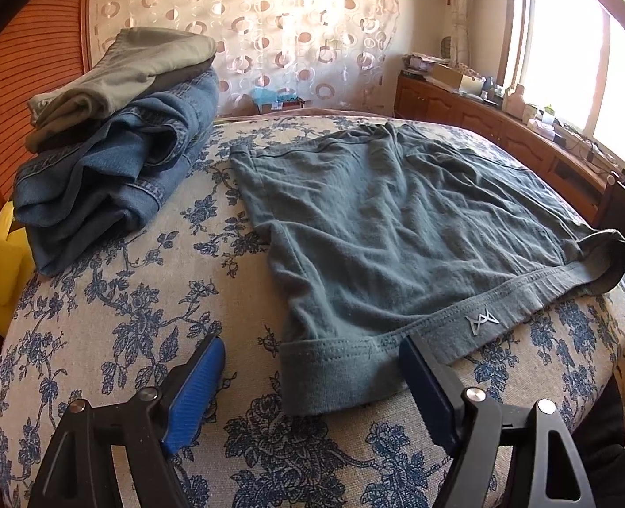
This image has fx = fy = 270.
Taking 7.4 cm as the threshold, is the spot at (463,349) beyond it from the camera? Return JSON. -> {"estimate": true}
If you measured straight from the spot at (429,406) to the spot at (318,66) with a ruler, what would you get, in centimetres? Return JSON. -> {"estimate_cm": 219.9}
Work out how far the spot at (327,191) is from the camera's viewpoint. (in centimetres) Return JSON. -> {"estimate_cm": 20.2}
